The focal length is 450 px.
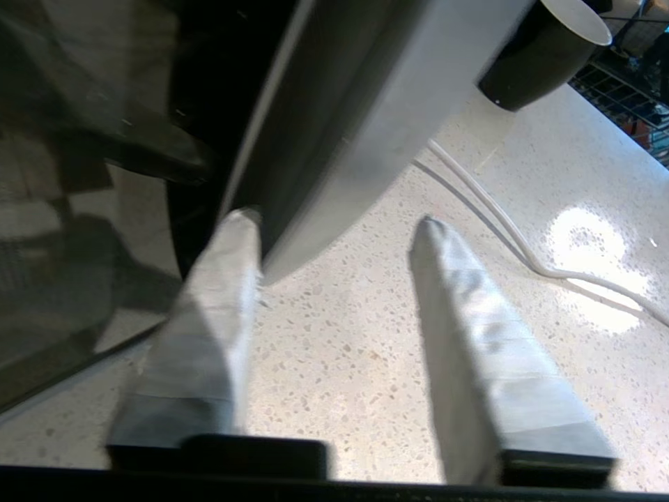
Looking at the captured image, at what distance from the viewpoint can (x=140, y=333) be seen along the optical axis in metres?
0.204

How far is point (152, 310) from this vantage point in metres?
0.212

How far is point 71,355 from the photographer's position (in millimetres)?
188

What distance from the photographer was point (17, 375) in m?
0.177

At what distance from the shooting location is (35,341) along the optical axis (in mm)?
185

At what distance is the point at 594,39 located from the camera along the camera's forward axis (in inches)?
16.19

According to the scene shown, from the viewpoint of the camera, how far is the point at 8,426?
0.163 m

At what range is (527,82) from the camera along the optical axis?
1.426 ft

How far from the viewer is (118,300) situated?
0.208 meters
